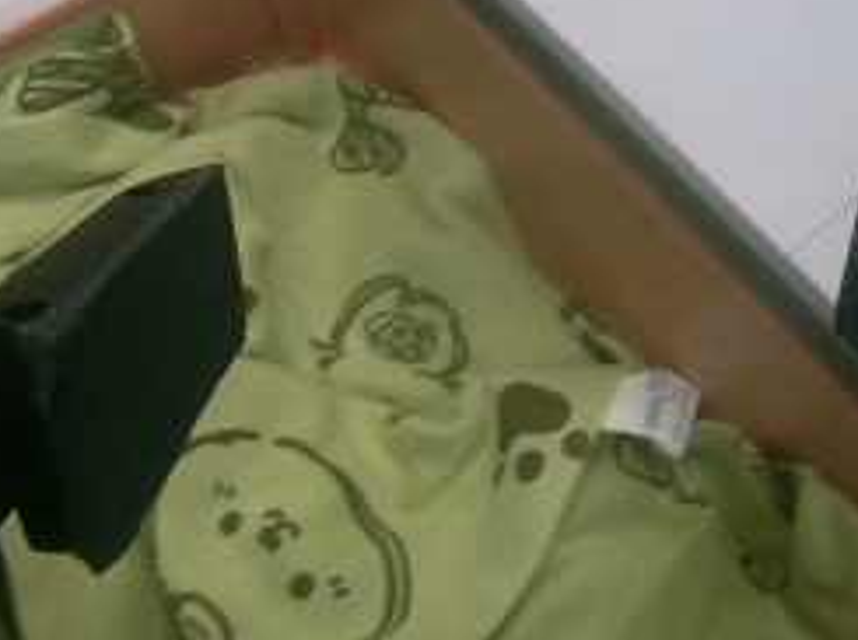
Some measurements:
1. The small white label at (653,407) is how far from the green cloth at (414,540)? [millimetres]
about 64 millimetres
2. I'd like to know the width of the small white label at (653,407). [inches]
about 0.7 inches
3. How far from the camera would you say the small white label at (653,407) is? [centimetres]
about 18.1 centimetres
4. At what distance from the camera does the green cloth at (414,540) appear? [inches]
about 6.9 inches
